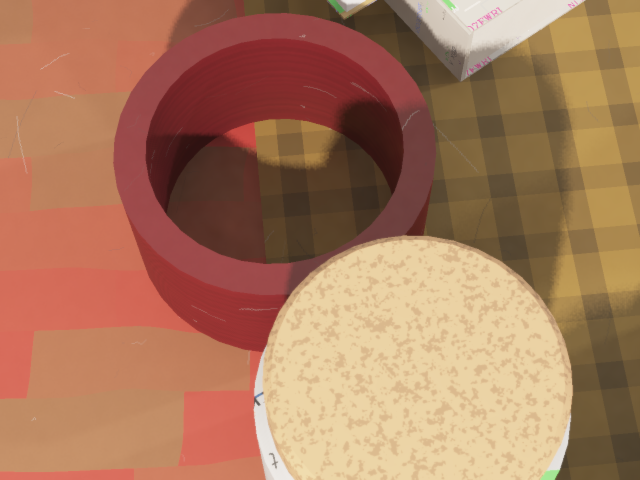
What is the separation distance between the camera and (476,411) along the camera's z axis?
0.822 ft

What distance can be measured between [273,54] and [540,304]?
143 mm

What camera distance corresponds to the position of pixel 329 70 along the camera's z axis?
1.209 feet

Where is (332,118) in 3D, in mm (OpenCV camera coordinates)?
(4, -41, 394)

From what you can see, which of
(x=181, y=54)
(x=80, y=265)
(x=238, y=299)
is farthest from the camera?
(x=80, y=265)

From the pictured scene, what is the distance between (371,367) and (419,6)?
0.184m

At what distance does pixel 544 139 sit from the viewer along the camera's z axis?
1.307 feet

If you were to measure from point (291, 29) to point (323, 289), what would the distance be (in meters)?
0.124

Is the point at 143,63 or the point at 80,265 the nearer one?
the point at 80,265

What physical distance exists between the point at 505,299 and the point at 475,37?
15.5 centimetres

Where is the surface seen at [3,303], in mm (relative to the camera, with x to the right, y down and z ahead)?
(-102, 21, 377)

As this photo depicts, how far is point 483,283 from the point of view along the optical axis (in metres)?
0.263

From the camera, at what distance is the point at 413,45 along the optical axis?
1.362ft

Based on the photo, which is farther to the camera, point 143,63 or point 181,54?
point 143,63

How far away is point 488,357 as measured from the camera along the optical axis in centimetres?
25.6

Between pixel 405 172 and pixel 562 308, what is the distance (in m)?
0.075

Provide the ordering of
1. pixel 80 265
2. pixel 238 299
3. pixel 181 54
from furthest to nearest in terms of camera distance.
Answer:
1. pixel 80 265
2. pixel 181 54
3. pixel 238 299

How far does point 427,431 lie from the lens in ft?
0.817

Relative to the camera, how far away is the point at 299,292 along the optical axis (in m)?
0.263

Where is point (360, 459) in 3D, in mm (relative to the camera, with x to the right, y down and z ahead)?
(9, 46, 246)

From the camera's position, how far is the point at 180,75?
354 mm

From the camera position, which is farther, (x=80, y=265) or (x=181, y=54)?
(x=80, y=265)
